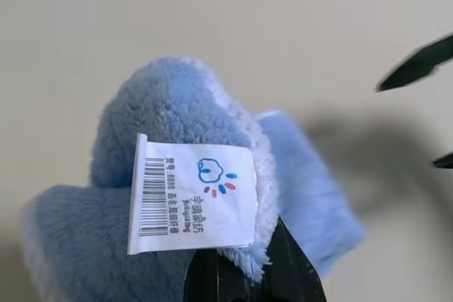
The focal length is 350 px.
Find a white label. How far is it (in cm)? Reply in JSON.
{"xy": [192, 196], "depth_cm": 10.4}
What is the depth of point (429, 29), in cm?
42.8
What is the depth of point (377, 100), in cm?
34.8
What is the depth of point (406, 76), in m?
0.28
